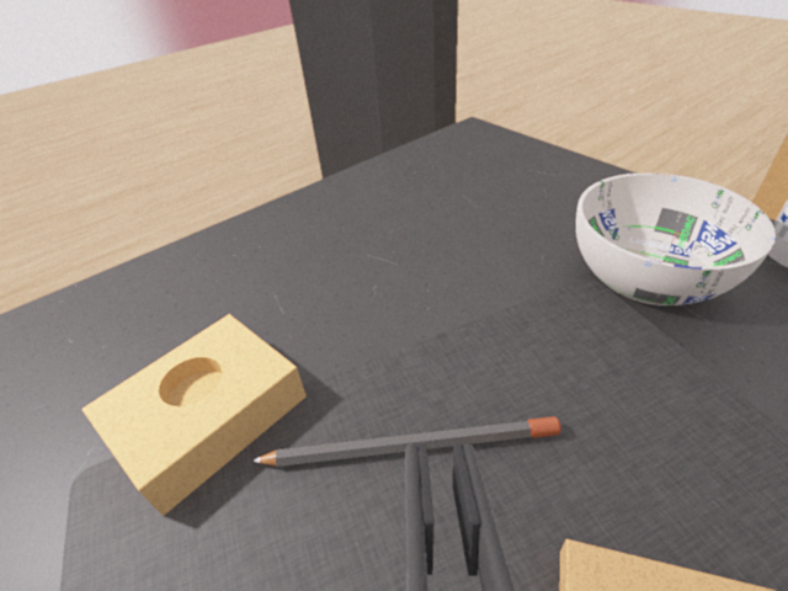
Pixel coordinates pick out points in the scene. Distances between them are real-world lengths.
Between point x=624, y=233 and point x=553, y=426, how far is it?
0.176 m.
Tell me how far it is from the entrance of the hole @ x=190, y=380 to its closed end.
0.011 m.
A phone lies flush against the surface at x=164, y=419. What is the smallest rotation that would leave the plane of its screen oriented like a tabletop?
0 degrees.
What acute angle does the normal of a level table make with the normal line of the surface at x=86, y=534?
0 degrees.
